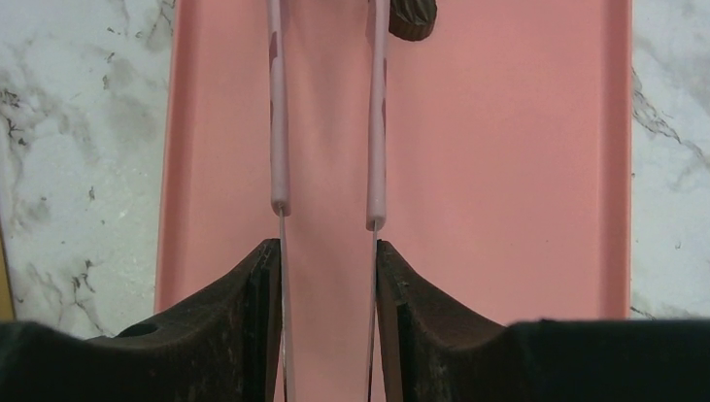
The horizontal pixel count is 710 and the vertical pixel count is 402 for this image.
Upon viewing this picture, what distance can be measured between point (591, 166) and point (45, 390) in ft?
0.77

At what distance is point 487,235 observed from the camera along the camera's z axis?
0.21 metres

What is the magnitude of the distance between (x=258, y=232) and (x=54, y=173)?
0.10m

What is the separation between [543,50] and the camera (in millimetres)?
216

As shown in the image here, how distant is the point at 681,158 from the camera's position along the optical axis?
224 mm

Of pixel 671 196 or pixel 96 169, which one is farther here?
pixel 671 196

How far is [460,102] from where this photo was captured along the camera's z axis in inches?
8.31

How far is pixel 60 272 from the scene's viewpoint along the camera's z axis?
19.3 cm

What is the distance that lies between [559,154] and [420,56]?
8.6cm

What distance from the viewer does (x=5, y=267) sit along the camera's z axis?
0.19m

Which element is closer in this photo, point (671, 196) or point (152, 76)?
point (152, 76)

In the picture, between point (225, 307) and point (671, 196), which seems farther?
point (671, 196)

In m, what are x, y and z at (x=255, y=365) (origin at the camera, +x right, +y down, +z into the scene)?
(-0.023, 0.038, 0.097)

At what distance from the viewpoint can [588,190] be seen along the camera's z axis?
215 millimetres

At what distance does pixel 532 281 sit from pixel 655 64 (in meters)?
0.13

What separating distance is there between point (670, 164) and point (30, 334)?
0.892 feet

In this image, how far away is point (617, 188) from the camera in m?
0.21

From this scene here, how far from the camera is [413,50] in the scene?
21.0 centimetres

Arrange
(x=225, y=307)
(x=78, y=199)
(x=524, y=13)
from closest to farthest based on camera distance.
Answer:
(x=225, y=307) < (x=78, y=199) < (x=524, y=13)

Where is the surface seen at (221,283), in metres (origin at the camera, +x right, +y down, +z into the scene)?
(-0.032, 0.020, 0.101)

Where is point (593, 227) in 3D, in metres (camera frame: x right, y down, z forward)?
(0.120, 0.013, 0.215)

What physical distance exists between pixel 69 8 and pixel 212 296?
190mm

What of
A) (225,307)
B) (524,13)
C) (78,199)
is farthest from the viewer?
(524,13)
